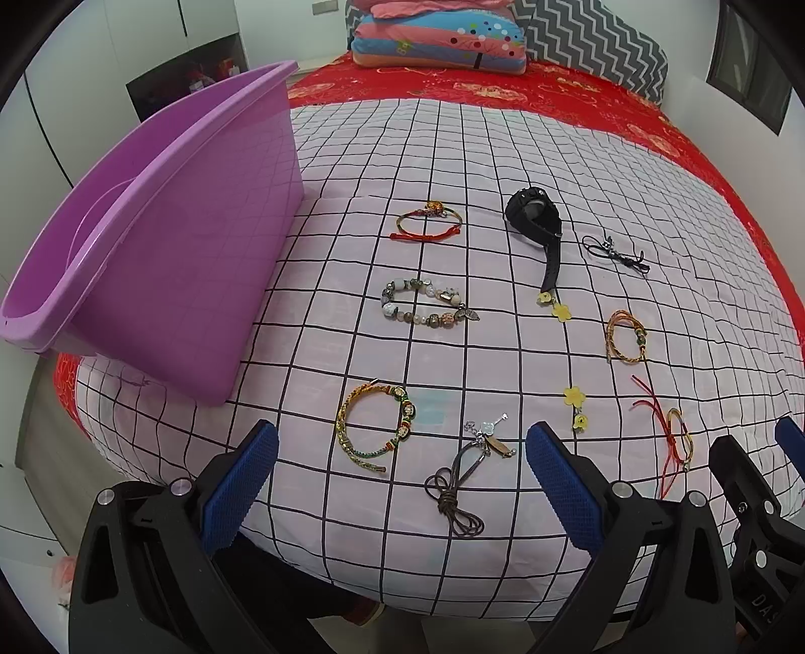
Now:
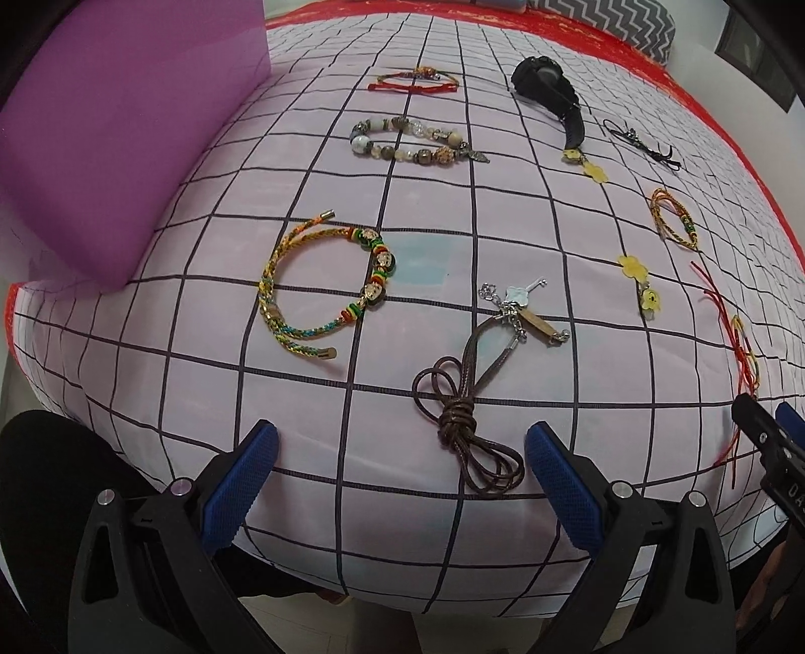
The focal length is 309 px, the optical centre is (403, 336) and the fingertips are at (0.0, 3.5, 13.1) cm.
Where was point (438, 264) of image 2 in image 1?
[441, 410]
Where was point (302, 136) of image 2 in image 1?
[345, 295]
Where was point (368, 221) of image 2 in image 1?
[398, 379]
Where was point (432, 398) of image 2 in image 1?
[435, 488]
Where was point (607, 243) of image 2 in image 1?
[558, 379]
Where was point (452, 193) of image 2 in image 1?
[451, 354]
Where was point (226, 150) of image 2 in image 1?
[285, 297]
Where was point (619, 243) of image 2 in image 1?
[567, 377]
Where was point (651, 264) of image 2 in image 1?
[591, 389]
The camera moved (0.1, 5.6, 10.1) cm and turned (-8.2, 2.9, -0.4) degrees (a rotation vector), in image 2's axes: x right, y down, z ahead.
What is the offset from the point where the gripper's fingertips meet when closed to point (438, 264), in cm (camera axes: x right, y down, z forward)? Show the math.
Match in image 1: (441, 410)
Lens distortion: small
Corrected for the turn = (441, 410) rotated by (8.2, -2.9, 0.4) degrees = (424, 364)
Parallax in y = 364 - 264 = 100 px
Pixels from centre = 364 - 336 = 28 px
Depth = (focal length · move down - pixels from centre · move ahead) / parallax = (309 · 5.6 - 28 · 10.1) / 100 = (1730.4 - 282.8) / 100 = 1447.6 / 100 = 14.5 cm
Right of the camera = (x - centre x) · depth / focal length = (438 - 403) · 14.5 / 309 = 1.6 cm
Down from the camera = (y - centre y) · depth / focal length = (264 - 336) · 14.5 / 309 = -3.4 cm
Offset = (right, down, depth) - fingertips = (1.6, -3.4, 14.5) - (0.0, 3.5, 13.1) = (1.6, -6.9, 1.4) cm
Between the fingers? no
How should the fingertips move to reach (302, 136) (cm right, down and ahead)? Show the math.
Match in image 1: (345, 295)
Lens distortion: too large to triangulate
Depth ≈ 16.7 cm
Right of the camera ≈ -6.7 cm
Down from the camera ≈ -13.4 cm
Offset = (right, down, depth) - fingertips = (-6.7, -13.4, 16.7) - (0.0, 3.5, 13.1) = (-6.7, -16.9, 3.6) cm
Between the fingers? no
